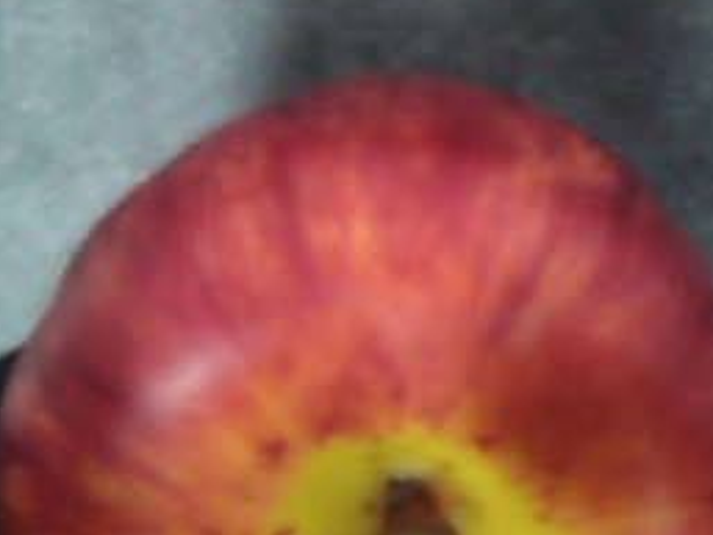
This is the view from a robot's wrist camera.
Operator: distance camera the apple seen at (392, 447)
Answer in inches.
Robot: 4 in
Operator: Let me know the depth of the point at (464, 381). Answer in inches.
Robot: 4 in
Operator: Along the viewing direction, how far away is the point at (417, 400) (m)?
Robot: 0.09 m
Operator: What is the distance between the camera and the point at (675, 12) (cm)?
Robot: 15 cm
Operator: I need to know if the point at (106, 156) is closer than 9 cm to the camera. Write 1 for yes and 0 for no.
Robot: 0
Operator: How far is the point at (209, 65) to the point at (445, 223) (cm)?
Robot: 8 cm
